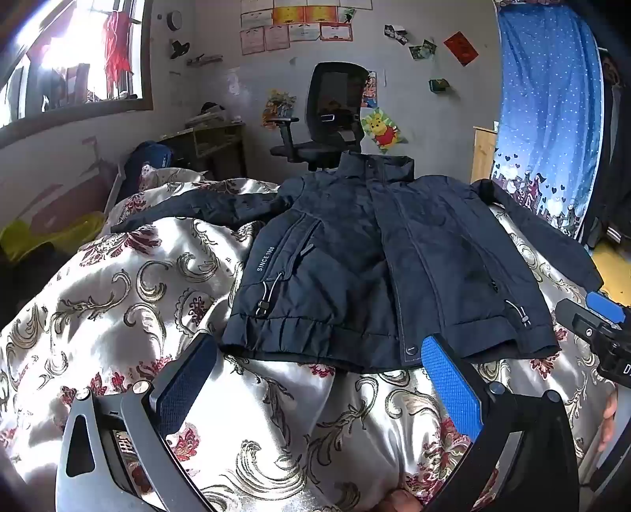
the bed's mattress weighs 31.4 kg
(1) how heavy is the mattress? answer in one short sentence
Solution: the mattress weighs 31.4 kg.
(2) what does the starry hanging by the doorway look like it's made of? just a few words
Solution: some kind of fabric
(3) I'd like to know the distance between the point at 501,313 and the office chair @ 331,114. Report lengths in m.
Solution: 1.232
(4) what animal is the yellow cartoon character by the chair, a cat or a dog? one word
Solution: bear
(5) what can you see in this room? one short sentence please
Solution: there's a jacket on a bed with a patterned cover, a chair, a window, a curtain, papers on the wall and some gripper jaws.
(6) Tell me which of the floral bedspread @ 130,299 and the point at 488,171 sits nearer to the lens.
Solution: floral bedspread @ 130,299
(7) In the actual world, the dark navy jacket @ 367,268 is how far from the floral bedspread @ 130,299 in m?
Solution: 0.294
